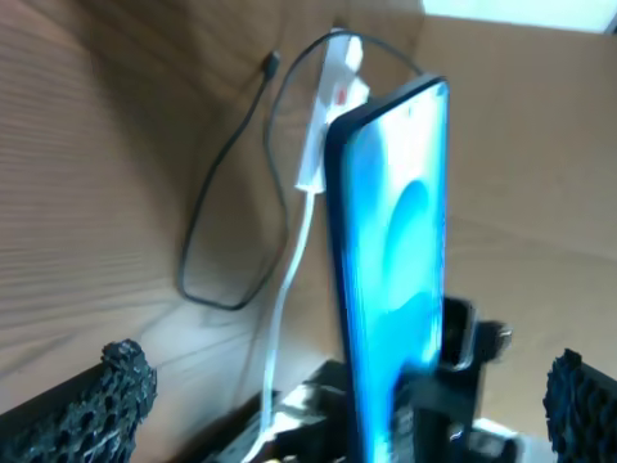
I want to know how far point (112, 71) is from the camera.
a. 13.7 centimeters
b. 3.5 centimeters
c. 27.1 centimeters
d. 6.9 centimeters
c.

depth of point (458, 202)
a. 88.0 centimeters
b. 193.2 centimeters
a.

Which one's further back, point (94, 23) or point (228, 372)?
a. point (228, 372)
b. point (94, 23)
a.

